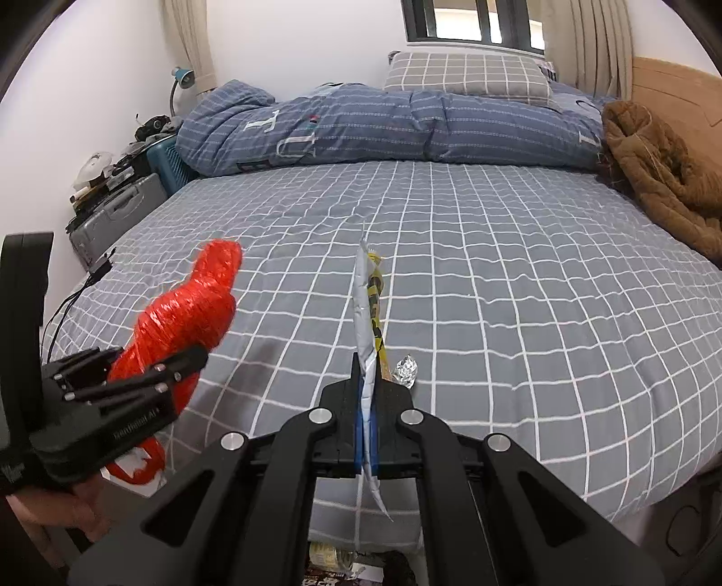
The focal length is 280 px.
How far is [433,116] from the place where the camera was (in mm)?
653

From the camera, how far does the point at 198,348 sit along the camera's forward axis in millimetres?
161

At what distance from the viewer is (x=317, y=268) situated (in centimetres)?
37.4

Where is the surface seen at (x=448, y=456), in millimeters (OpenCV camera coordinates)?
(21, 42, 61)

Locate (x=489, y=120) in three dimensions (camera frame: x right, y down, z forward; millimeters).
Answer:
(348, -494, 625)

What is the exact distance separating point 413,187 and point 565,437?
1.875 feet

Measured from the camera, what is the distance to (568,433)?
16.7 cm

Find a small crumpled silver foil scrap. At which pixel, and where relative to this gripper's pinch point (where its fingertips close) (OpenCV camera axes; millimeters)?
(406, 371), offset (30, 26, 88)

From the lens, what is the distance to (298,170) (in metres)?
0.82

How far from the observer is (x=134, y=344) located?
0.14 meters

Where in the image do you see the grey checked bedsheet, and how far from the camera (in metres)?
(497, 280), 0.319 metres

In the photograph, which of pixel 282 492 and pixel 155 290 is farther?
pixel 155 290

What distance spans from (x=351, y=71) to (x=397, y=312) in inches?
47.63

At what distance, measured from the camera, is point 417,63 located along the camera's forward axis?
30.88 inches

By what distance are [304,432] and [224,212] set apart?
2.274ft

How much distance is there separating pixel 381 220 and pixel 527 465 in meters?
0.45

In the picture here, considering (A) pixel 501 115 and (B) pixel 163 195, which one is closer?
(A) pixel 501 115

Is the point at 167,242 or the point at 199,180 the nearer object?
the point at 167,242

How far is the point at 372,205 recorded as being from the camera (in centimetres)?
52.6
